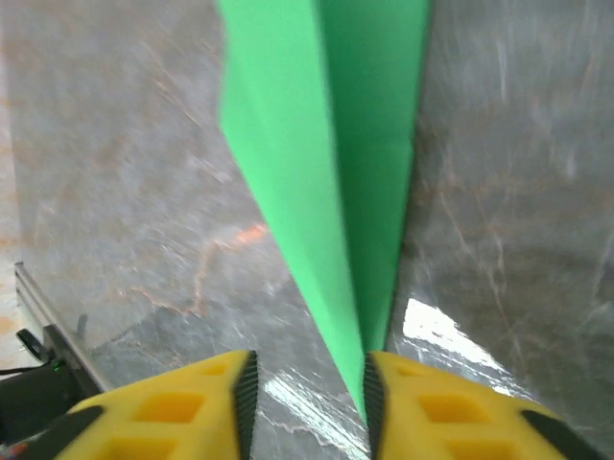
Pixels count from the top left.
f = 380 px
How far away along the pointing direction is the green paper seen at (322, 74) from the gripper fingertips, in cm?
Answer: approx. 6.2 cm
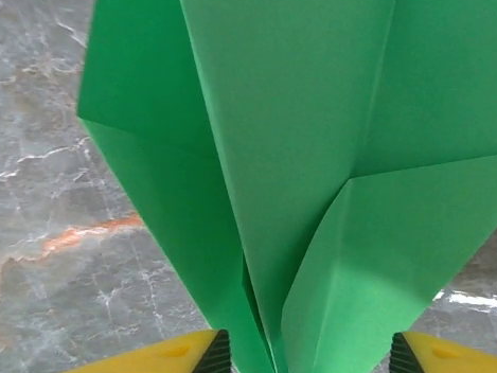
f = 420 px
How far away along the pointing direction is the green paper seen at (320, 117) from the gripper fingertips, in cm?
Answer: approx. 1.8 cm
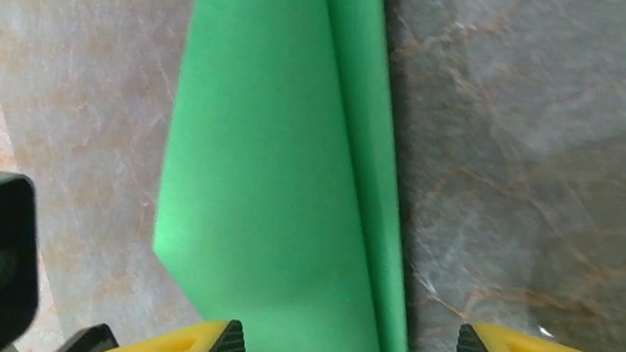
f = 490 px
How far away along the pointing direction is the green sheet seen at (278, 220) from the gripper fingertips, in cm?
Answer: approx. 1.9 cm
